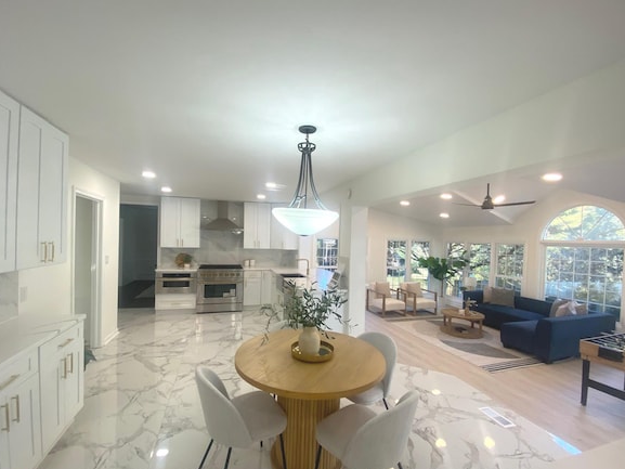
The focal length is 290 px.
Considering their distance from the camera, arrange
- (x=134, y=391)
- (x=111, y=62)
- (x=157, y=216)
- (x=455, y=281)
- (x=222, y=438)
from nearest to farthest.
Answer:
(x=111, y=62), (x=222, y=438), (x=134, y=391), (x=157, y=216), (x=455, y=281)

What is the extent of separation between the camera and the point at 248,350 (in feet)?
7.04

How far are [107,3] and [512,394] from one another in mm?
4520

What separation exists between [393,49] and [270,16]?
1.76 ft

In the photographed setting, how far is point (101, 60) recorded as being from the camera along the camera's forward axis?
136cm

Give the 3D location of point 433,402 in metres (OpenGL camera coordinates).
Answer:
(1.21, -1.69, -2.89)

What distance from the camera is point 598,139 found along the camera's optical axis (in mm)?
1430

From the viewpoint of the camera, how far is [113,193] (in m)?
4.19

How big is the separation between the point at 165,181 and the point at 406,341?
15.3ft

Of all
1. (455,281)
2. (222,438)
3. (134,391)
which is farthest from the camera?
(455,281)

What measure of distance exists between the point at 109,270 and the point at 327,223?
3.57m

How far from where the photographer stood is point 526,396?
10.6 feet

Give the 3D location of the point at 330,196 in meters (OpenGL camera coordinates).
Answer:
(0.29, 0.61, -4.80)

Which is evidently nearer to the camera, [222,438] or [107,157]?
[222,438]

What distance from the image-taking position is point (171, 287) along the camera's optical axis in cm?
570

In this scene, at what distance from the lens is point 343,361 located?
203cm

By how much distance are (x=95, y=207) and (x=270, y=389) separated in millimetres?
3698

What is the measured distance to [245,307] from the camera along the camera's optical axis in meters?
6.26

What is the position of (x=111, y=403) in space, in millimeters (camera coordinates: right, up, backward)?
(-1868, -1567, -2580)

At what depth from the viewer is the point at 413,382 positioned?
10.8 ft

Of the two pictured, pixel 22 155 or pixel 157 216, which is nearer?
pixel 22 155

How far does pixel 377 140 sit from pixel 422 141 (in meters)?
0.37

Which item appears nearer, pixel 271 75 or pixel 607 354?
pixel 271 75
